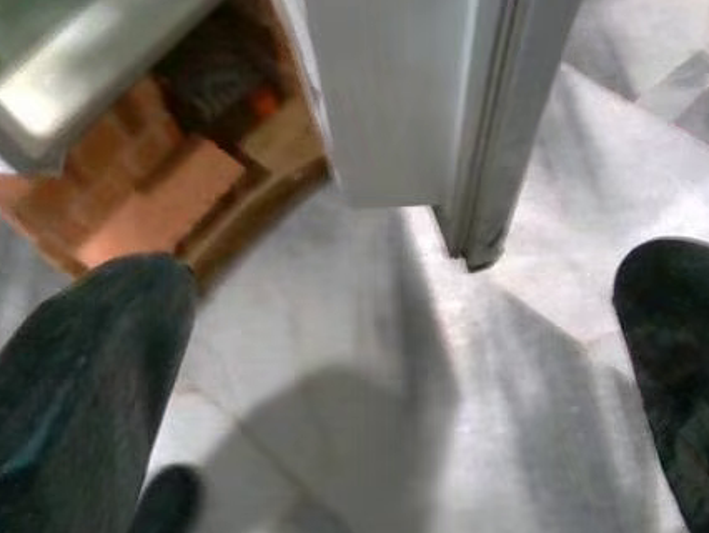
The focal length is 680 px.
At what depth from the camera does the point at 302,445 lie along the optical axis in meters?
0.711

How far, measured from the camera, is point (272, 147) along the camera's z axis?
820mm

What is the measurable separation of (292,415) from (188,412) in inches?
4.35

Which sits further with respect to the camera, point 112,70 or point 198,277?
point 198,277

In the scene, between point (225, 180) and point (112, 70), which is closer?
point (112, 70)

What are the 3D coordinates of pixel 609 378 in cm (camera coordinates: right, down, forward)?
(27.4, 12.0, 73.2)

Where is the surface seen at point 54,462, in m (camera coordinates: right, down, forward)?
(-0.027, 0.018, 0.062)

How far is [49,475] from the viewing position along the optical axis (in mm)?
61

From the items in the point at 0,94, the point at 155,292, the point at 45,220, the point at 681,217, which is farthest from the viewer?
the point at 681,217

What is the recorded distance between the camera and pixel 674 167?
829 millimetres

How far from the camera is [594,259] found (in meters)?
0.784

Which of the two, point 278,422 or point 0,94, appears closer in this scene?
point 0,94

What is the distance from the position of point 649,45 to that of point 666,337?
3.038 feet

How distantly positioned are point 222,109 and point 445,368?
0.418 metres

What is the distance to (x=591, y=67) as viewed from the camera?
87.8 centimetres

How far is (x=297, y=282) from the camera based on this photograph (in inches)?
30.49

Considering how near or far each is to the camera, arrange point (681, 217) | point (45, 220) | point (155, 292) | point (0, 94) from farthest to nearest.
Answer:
point (681, 217) → point (45, 220) → point (0, 94) → point (155, 292)

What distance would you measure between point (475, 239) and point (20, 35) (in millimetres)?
430

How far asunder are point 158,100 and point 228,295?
0.743 ft

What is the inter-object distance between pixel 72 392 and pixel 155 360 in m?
0.022

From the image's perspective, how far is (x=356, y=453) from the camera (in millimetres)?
708

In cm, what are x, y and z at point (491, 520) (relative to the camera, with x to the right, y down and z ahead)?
(13.7, 25.3, 68.4)

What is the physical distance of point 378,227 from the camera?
79.7 cm
